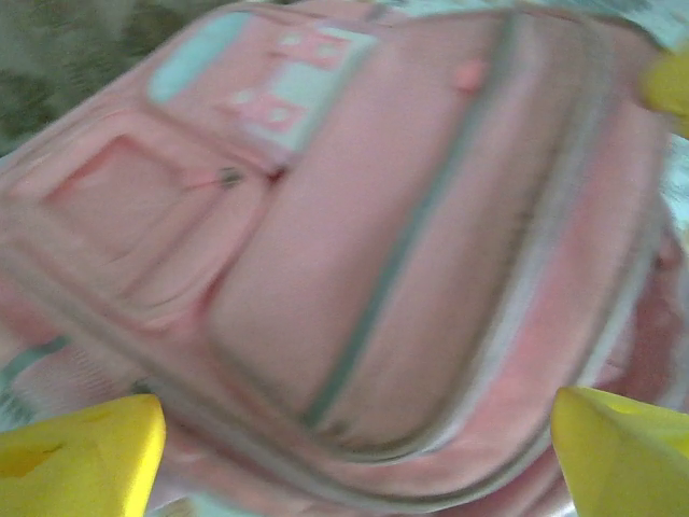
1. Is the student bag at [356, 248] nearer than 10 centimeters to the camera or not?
nope
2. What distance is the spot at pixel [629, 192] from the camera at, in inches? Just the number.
6.4
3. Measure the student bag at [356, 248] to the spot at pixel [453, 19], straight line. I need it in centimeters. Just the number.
14.3
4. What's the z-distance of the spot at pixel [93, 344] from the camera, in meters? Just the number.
0.220
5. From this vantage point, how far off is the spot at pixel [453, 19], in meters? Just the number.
0.234
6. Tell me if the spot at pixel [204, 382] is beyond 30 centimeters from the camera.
nope
